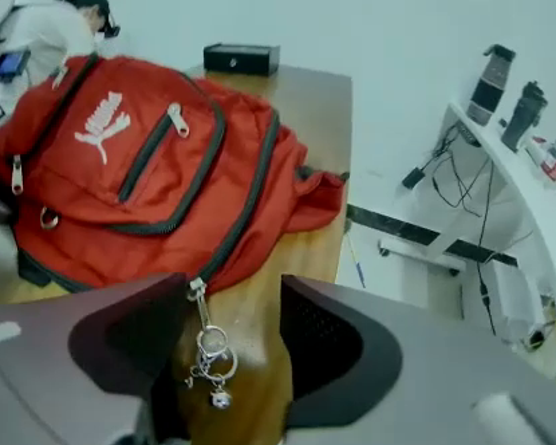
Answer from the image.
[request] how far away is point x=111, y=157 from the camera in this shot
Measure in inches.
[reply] That's 6.2 in.
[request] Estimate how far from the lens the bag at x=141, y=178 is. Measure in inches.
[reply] Close to 6.9 in.
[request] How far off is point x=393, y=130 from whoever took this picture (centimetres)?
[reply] Close to 71.4 cm.
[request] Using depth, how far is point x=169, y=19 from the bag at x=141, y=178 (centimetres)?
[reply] approx 95.2 cm
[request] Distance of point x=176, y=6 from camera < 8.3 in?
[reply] no
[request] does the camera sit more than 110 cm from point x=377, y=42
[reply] no
